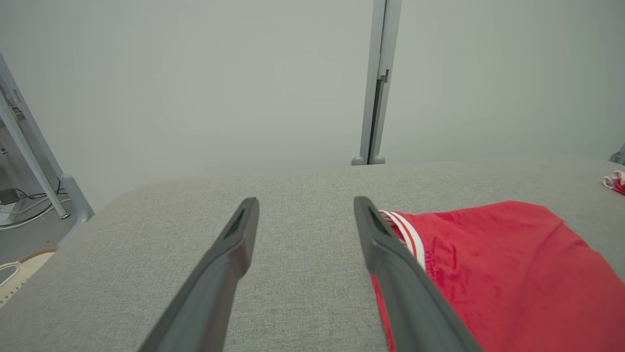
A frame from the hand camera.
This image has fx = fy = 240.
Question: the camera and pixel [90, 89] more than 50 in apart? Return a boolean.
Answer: false

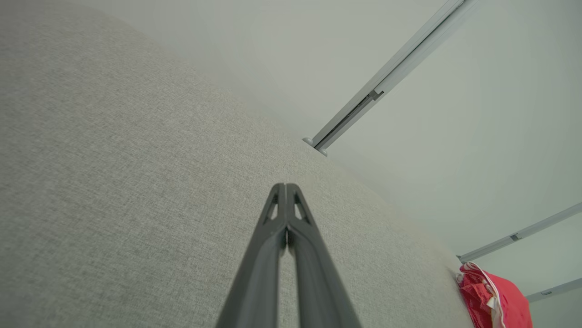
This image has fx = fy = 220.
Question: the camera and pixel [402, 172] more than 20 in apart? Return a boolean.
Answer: true

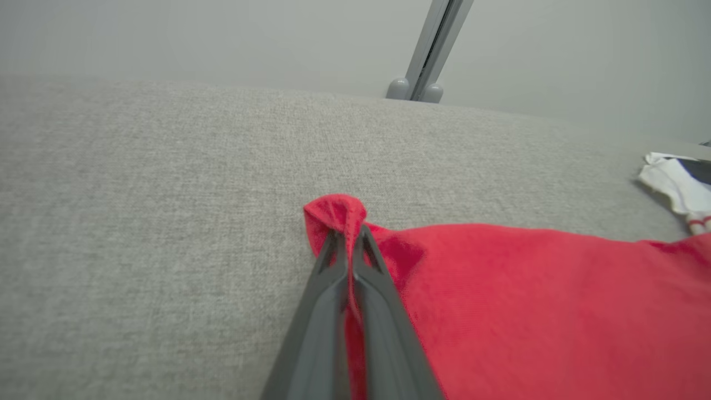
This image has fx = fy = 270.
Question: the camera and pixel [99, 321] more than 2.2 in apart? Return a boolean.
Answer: true

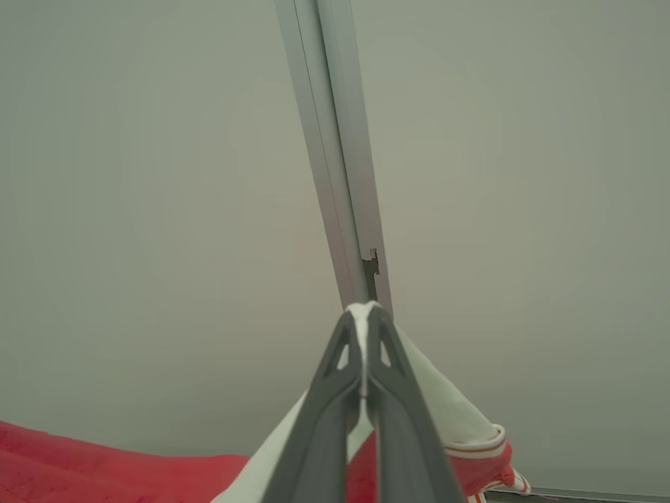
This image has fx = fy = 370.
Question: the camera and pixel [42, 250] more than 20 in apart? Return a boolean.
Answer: true

